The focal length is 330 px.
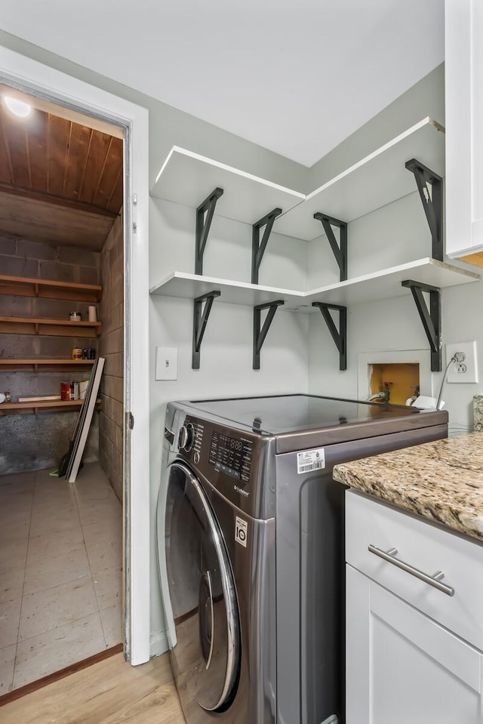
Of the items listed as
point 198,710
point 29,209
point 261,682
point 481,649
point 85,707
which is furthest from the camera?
point 29,209

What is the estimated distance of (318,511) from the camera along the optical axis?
801mm

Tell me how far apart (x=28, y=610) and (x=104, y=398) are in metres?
2.20

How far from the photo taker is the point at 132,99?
1312 millimetres

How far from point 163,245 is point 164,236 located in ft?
0.13

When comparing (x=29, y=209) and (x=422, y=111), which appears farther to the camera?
(x=29, y=209)

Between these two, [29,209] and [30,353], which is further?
[30,353]

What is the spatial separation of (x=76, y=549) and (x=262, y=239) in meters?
2.16

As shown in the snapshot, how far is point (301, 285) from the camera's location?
5.90ft

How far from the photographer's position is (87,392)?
3.56 meters

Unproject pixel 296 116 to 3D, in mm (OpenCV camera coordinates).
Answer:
(237, -1062, 1442)

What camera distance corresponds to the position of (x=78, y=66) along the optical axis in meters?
1.21

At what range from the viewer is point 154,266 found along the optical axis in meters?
1.37

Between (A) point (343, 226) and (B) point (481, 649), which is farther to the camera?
(A) point (343, 226)

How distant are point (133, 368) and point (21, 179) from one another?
84.1 inches

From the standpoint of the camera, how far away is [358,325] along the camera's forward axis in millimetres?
1531

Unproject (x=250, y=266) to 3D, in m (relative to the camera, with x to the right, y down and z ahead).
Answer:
(0.05, -0.47, 1.62)

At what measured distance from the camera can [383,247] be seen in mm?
1409

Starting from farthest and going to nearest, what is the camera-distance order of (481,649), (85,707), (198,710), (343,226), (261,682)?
(343,226)
(85,707)
(198,710)
(261,682)
(481,649)

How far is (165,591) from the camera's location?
121cm

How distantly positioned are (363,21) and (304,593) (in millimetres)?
1660

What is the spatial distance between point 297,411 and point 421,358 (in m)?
0.54

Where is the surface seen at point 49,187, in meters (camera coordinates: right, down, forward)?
(-1.48, -1.34, 2.57)
